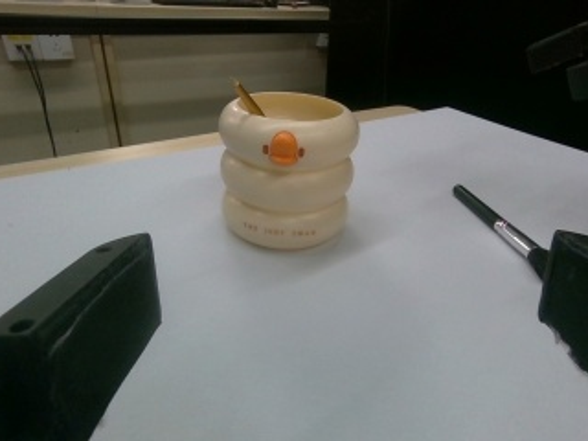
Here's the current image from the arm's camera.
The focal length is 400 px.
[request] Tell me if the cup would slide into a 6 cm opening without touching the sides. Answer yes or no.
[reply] No
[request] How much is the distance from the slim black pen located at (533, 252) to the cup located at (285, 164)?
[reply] 20 cm
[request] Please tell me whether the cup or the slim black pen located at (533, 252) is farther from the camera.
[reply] The slim black pen
